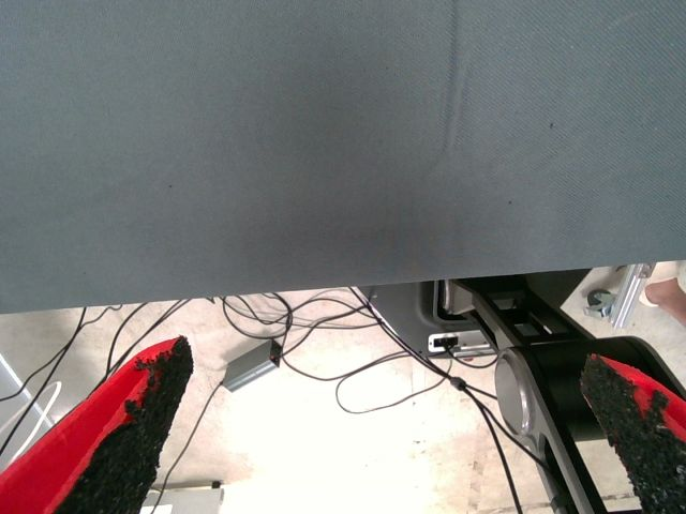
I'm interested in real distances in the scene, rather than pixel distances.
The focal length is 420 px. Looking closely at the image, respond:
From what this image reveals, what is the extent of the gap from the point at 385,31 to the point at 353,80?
0.070 ft

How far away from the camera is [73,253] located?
7.83 inches

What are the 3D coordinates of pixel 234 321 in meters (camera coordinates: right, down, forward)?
(-0.384, 0.202, 1.380)

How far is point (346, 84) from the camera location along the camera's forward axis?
16.6cm

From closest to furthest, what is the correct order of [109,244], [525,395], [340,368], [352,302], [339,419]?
1. [109,244]
2. [525,395]
3. [352,302]
4. [340,368]
5. [339,419]

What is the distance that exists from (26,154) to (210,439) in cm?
180.3

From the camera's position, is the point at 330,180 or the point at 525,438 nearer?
the point at 330,180

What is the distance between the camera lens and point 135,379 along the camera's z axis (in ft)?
0.253

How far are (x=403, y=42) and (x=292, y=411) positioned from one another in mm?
1660

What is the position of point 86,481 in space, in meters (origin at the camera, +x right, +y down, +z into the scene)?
(-0.039, 0.032, 0.060)

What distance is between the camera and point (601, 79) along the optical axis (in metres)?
0.171

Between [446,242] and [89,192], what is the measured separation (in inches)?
6.59

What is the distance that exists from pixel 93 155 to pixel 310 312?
3.981 feet

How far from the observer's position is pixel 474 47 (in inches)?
6.36

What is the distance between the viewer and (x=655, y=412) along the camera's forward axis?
76 millimetres

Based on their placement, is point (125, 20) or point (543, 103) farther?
point (543, 103)

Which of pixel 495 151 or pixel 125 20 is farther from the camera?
pixel 495 151

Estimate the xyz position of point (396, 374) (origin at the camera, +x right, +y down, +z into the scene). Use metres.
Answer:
(0.171, 0.424, 1.559)

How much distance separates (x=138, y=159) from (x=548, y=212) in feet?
0.624

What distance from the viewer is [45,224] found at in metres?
0.191

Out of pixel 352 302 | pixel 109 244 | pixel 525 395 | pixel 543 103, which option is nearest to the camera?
pixel 543 103

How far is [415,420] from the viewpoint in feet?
5.649

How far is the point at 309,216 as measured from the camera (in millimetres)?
197
